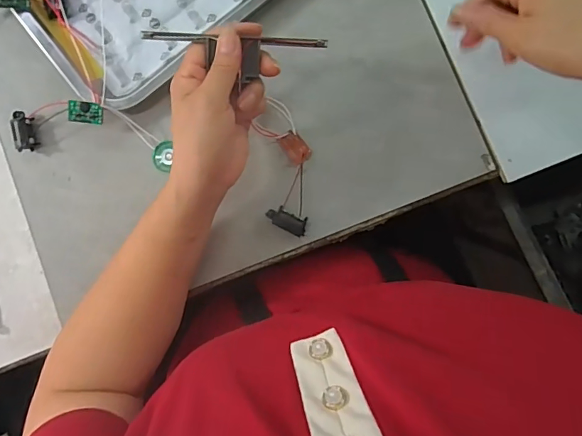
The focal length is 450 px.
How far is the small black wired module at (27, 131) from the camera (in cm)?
39.9
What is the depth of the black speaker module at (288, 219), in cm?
38.1
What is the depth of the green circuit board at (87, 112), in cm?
37.9
